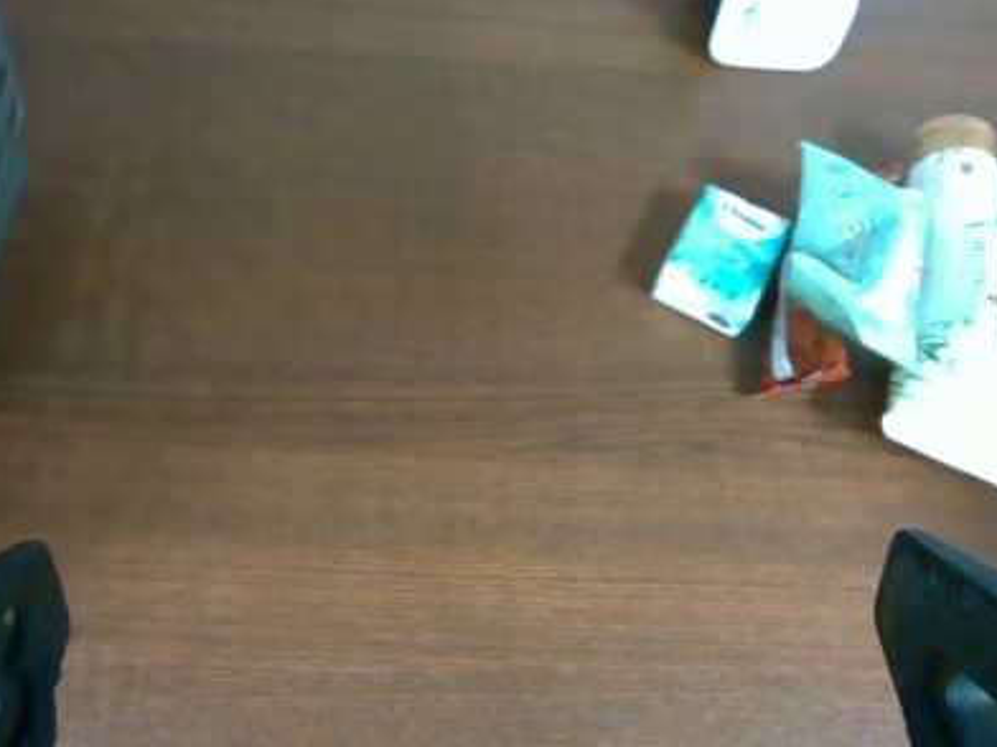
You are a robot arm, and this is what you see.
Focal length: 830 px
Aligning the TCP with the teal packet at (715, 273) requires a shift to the right.
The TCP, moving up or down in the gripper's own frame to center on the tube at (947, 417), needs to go 6 inches down.
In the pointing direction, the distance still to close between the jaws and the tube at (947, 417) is 10 inches.
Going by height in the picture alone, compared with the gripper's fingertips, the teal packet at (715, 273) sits higher.
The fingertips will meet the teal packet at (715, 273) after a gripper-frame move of 5 inches to the right, 4 inches down and 13 inches forward.
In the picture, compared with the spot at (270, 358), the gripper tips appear lower.
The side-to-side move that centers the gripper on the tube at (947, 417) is 9 inches to the right.
